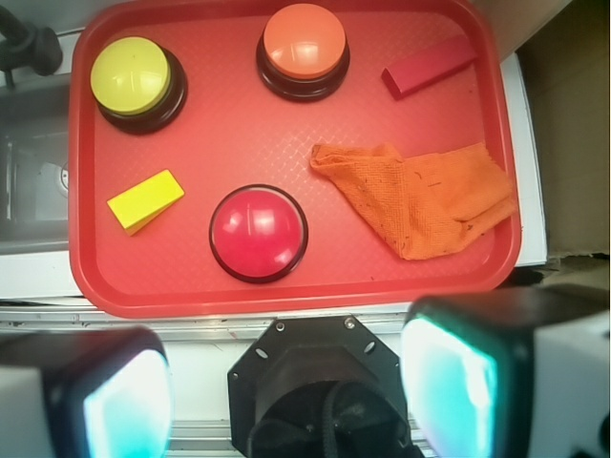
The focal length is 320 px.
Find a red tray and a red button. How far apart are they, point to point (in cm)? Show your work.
Red tray: pixel (287, 287), depth ≈ 29.4 cm
Red button: pixel (259, 232), depth ≈ 26.3 cm
Offset across the image ≈ 5.7 cm
Depth offset = 29.4 - 26.3 = 3.1 cm
Total distance = √(offset across the image² + depth offset²) = √(5.7² + 3.1²) = 6.5 cm
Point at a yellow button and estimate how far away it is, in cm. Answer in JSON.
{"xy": [130, 75], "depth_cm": 26.6}
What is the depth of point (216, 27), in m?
0.308
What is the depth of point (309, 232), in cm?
29.8
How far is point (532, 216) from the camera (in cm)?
32.4
